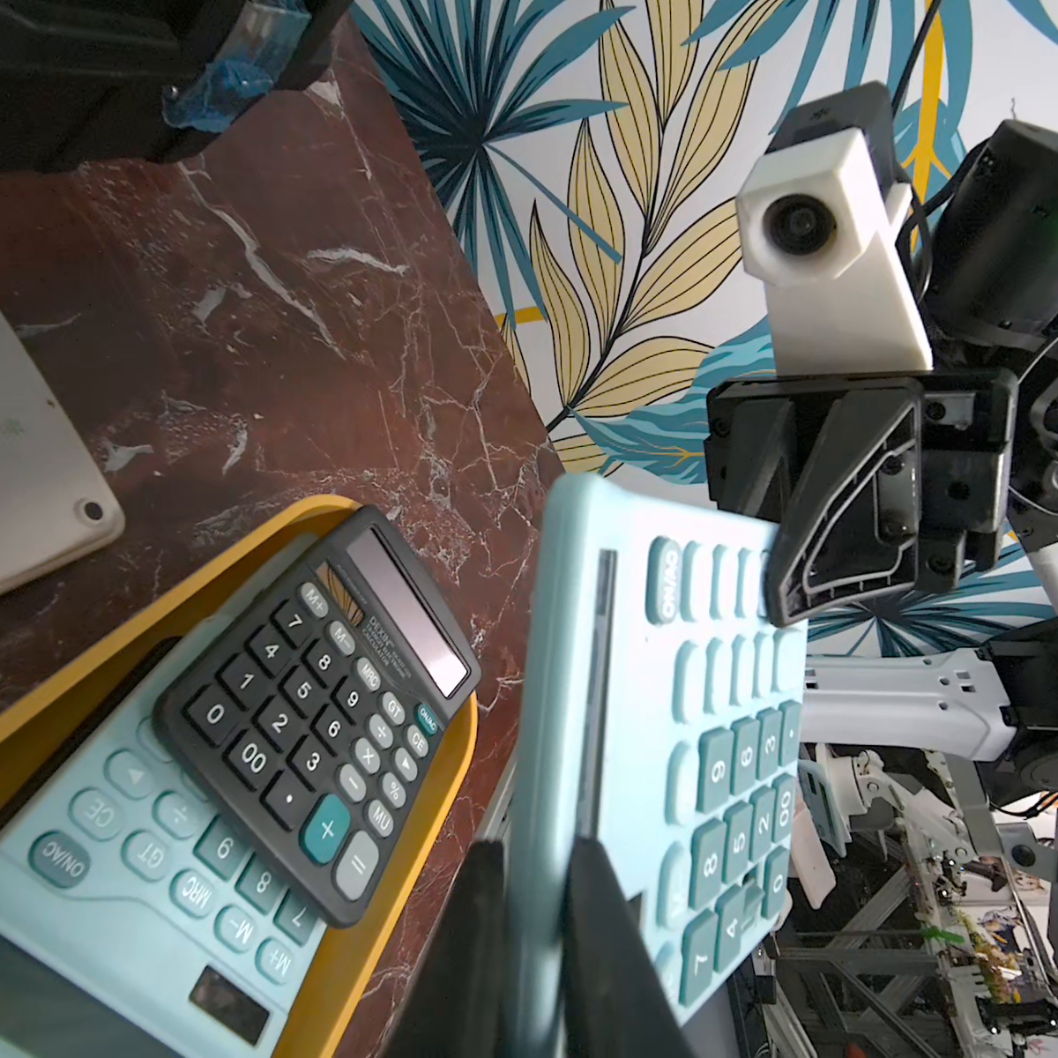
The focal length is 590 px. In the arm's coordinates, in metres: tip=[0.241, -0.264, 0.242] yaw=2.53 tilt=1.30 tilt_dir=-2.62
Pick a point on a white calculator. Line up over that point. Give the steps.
White calculator: pixel (89, 882)
Spot straight below the gripper: (47, 906)
Error right in the image ≈ 0.010 m
Error up in the image ≈ 0.007 m
Image right, in the arm's axes = (cos(yaw), sin(yaw)) = (cos(2.53), sin(2.53)) = (-0.819, 0.574)
Image up, in the arm's axes = (-sin(yaw), cos(yaw)) = (-0.574, -0.819)
Move = error right × image right + error up × image up = 0.010 × (-0.819, 0.574) + 0.007 × (-0.574, -0.819) = (-0.012, 0.000) m
Target = tip + move = (0.241, -0.264) + (-0.012, 0.000) = (0.229, -0.264) m
Distance to move = √((-0.012)² + 0.000²) = 0.012 m
Lined up to begin with (within 0.02 m)? 0.012 < 0.02, so yes
